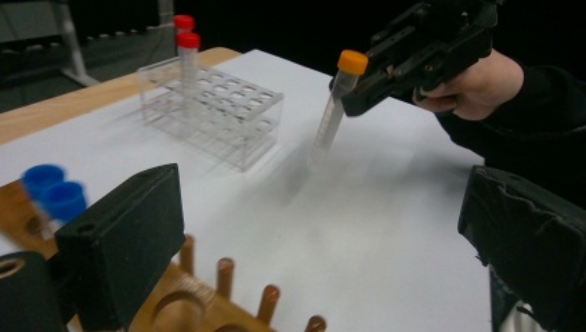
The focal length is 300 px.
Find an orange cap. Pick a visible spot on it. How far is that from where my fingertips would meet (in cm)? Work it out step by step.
Where the fingertips would meet: pixel (318, 186), depth ≈ 11.4 cm
Orange cap: pixel (353, 62), depth ≈ 21.9 cm
Ahead = object depth − fingertip depth = 21.9 − 11.4 = 10.5 cm
Right of the fingertips ≈ 3.4 cm
Down from the fingertips ≈ -8.3 cm
Total distance = √(ahead² + right² + down²) = √(10.5² + 3.4² + (-8.3)²) = 13.8 cm
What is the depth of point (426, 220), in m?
0.340
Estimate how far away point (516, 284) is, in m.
0.073
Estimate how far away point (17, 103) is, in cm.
140.1
